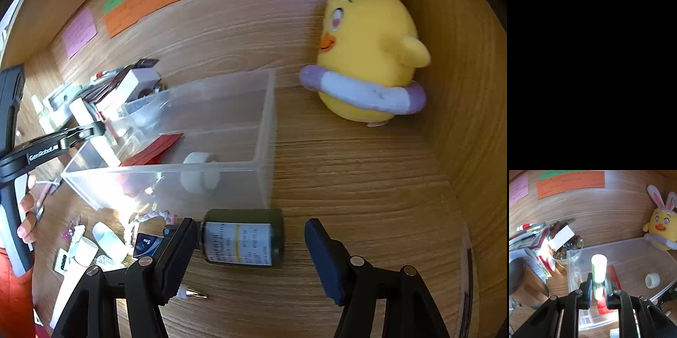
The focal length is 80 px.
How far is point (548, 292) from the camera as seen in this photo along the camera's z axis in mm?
185

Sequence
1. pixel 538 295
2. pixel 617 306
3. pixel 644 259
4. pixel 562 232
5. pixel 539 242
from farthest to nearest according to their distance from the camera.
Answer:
1. pixel 644 259
2. pixel 562 232
3. pixel 539 242
4. pixel 538 295
5. pixel 617 306

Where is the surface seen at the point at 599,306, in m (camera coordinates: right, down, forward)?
(0.010, 0.100, 0.134)

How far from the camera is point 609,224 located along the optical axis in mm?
288

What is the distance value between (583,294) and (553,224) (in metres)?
0.244

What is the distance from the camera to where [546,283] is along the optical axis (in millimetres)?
209

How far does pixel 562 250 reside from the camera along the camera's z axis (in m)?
0.211

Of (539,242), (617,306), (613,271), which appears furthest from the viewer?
(613,271)

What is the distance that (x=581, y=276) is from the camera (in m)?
0.220

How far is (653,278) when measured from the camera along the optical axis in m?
0.151

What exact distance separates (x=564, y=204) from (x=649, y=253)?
319mm

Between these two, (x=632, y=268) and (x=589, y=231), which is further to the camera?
(x=589, y=231)

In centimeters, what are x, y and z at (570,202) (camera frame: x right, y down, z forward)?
(-7.1, -15.6, 20.8)

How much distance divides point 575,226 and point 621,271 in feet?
0.666

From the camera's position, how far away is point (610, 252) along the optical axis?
216 millimetres

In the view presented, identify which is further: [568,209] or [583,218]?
[583,218]

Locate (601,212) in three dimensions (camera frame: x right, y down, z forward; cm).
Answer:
(2.6, -13.9, 25.3)

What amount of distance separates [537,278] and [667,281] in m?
0.360

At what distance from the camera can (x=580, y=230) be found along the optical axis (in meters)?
0.277

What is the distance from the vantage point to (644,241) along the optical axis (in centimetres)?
22.5

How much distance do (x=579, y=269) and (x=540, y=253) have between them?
0.113 m

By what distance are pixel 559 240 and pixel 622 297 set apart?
0.193 meters
